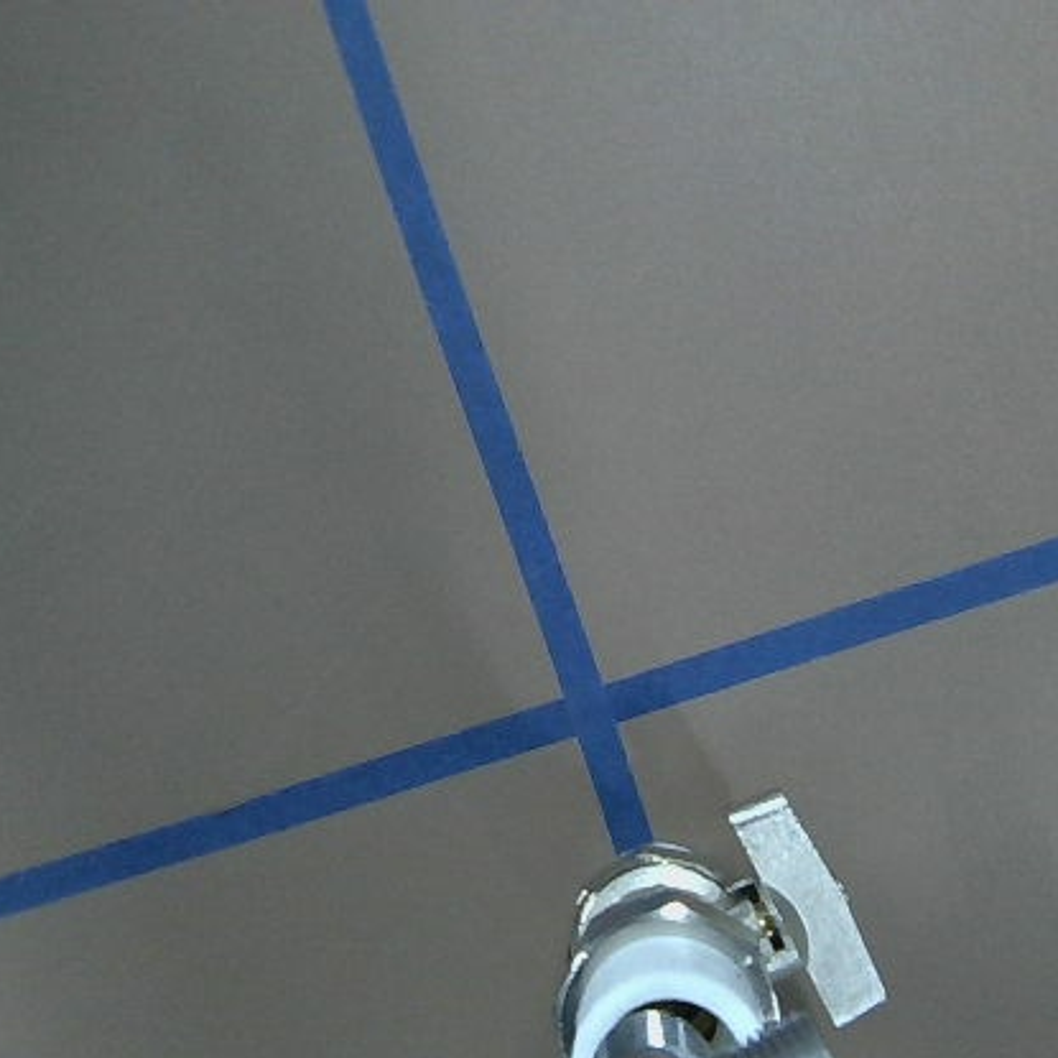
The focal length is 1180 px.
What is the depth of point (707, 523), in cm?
28.3
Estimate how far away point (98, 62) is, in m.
0.29
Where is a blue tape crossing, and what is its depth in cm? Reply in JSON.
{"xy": [582, 692], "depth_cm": 28.7}
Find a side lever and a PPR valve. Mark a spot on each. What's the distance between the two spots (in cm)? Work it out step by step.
Side lever: pixel (809, 908), depth ≈ 23.7 cm
PPR valve: pixel (653, 985), depth ≈ 20.1 cm
Difference in the image plane ≈ 3.4 cm
Depth difference = 23.7 − 20.1 = 3.6 cm
Total distance = √(difference in the image plane² + depth difference²) = √(3.4² + 3.6²) = 5.0 cm
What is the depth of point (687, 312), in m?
0.28
